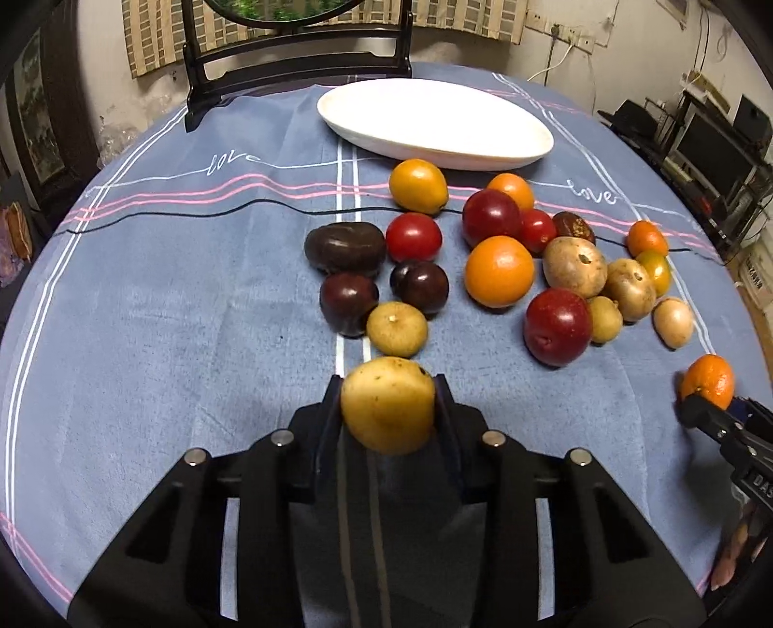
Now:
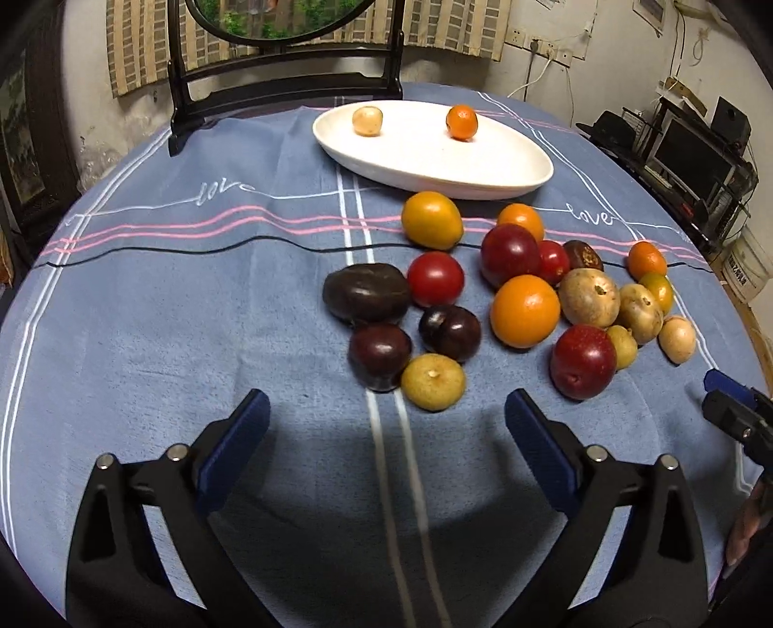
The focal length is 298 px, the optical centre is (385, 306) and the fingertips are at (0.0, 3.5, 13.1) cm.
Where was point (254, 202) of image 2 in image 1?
[257, 170]
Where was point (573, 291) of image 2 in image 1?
[555, 257]
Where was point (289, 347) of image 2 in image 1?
[272, 294]
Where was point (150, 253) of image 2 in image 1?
[161, 217]
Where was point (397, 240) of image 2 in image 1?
[386, 204]
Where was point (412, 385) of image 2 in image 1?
[372, 328]
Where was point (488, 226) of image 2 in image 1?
[475, 193]
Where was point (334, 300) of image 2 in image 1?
[311, 251]
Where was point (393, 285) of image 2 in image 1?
[365, 239]
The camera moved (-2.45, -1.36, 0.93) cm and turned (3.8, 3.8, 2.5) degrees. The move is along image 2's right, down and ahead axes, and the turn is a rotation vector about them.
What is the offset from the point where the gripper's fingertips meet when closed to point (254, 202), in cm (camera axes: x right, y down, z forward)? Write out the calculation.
In image 1: (257, 170)
Lens distortion: too large to triangulate
Depth ~ 20.2 cm
Right of the camera ~ -10.1 cm
Down from the camera ~ -8.0 cm
Offset = (right, down, depth) - fingertips = (-10.1, -8.0, 20.2) - (0.0, 3.5, 13.1) = (-10.1, -11.5, 7.1) cm
If I closed now, would that point be between the fingertips? no
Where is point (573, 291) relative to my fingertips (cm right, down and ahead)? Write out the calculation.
In image 1: (555, 257)
Lens distortion: too large to triangulate
Depth ~ 15.6 cm
Right of the camera ~ 11.5 cm
Down from the camera ~ -0.9 cm
Offset = (right, down, depth) - fingertips = (11.5, -0.9, 15.6) - (0.0, 3.5, 13.1) = (11.5, -4.4, 2.5) cm
If I closed now, would that point be between the fingertips? no
